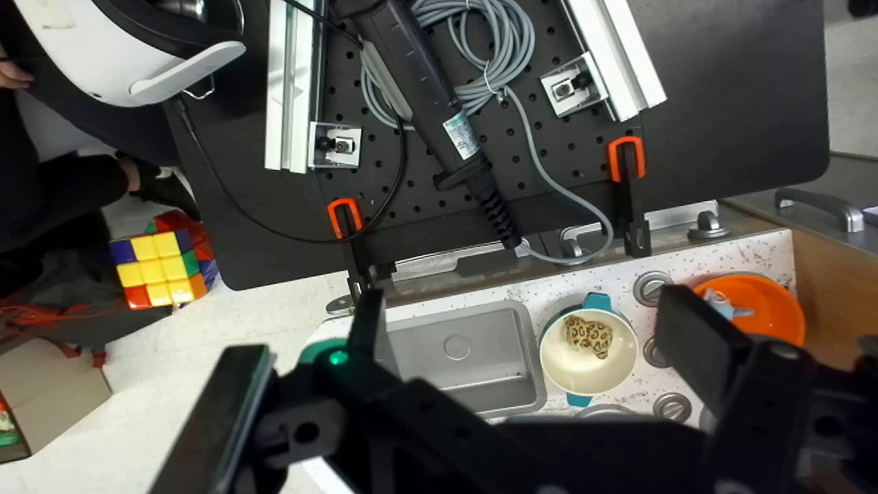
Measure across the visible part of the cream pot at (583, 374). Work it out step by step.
Actual span ≈ 12.5 cm
Opposite edges: (546, 376), (628, 322)
Span in the image = √((628 - 546)² + (376 - 322)²) = 98 px
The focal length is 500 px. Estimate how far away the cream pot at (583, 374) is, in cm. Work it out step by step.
Depth = focal length · actual span / span in the image = 500 · 12.5 / 98 = 63.8 cm
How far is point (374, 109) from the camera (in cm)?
48.9
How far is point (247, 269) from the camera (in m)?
0.576
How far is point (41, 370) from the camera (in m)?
1.445
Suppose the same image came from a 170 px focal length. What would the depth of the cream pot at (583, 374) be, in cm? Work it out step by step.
Depth = focal length · actual span / span in the image = 170 · 12.5 / 98 = 21.7 cm
